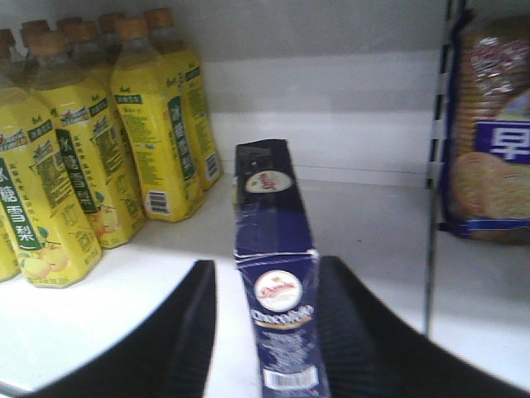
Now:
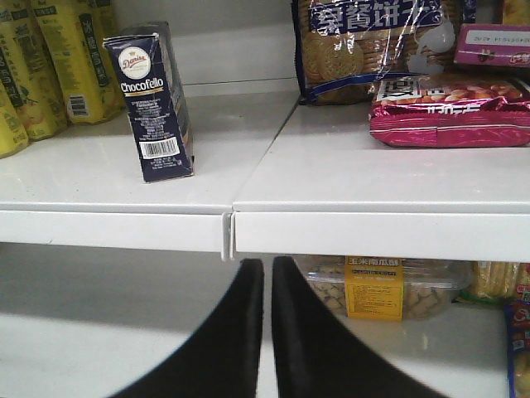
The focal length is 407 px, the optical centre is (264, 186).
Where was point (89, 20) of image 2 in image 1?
[177, 104]
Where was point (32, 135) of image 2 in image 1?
[105, 244]
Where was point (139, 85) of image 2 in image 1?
[279, 318]
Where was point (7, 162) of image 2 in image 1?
[77, 293]
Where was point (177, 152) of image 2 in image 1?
[315, 383]
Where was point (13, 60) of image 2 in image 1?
[89, 164]
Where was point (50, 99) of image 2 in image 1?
[127, 200]
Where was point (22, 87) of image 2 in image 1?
[97, 193]
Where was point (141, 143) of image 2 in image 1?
[266, 371]
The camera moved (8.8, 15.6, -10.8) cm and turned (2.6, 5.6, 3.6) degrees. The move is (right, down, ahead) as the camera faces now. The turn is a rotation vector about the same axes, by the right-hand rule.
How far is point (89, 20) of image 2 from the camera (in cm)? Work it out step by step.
Same point in image 1: (177, 104)
Lens distortion: small
Without the rotation = (177, 104) rotated by (-2.6, -5.6, -3.6) degrees = (131, 128)
Disparity in y = 128 - 20 = 108 px
Pixels from centre = 128 - 186 = -58 px
Depth = (focal length * move down - pixels from centre * move ahead) / disparity = (407 * 15.6 - (-58) * (-10.8)) / 108 = (6349.2 - 626.4) / 108 = 5722.8 / 108 = 53.0 cm
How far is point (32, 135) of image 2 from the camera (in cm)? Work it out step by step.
Same point in image 1: (105, 244)
Lens distortion: small
Without the rotation = (105, 244) rotated by (-2.6, -5.6, -3.6) degrees = (60, 278)
Disparity in y = 278 - 135 = 143 px
Pixels from centre = 278 - 186 = 92 px
Depth = (focal length * move down - pixels from centre * move ahead) / disparity = (407 * 15.6 - 92 * (-10.8)) / 143 = (6349.2 - (-993.6)) / 143 = 7342.8 / 143 = 51.3 cm
